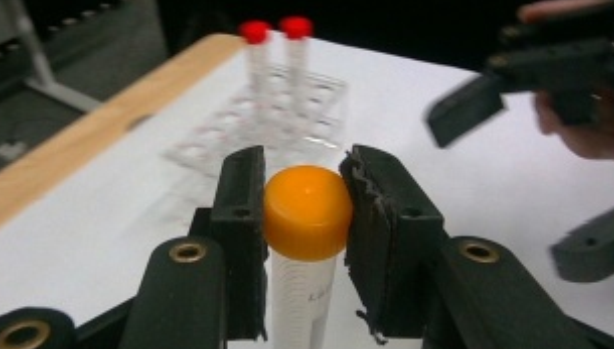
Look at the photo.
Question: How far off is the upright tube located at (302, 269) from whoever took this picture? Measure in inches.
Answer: 3.7

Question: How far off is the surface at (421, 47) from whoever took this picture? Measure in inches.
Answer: 40.3

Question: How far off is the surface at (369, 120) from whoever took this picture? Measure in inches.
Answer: 18.5

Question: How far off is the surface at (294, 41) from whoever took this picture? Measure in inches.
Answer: 14.0

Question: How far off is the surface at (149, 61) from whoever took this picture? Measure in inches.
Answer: 73.5

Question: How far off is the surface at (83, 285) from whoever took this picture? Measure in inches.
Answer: 12.2

